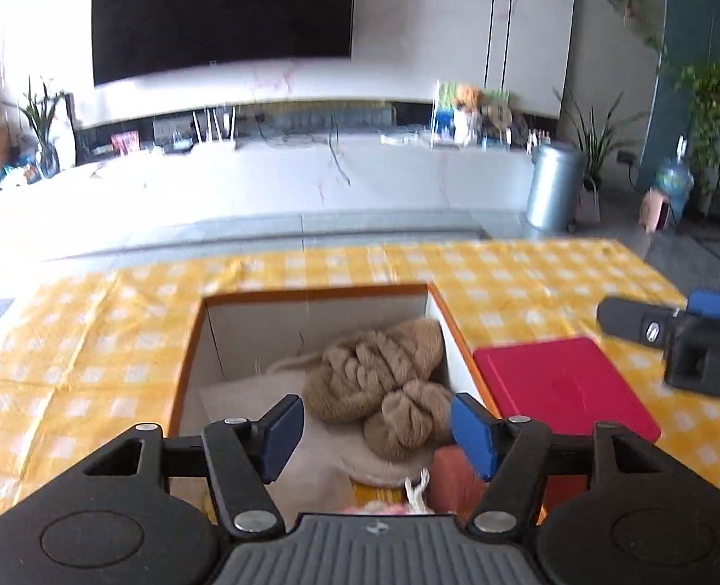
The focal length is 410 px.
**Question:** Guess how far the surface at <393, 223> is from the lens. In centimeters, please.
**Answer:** ~169.7 cm

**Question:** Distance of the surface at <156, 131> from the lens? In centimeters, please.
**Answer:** ~167.1 cm

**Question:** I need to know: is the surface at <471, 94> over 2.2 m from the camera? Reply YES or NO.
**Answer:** NO

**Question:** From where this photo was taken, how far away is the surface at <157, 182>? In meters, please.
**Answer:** ~1.559 m

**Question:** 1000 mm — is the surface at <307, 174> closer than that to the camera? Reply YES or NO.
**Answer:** NO

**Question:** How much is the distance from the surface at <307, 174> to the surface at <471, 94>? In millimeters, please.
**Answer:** ~849 mm

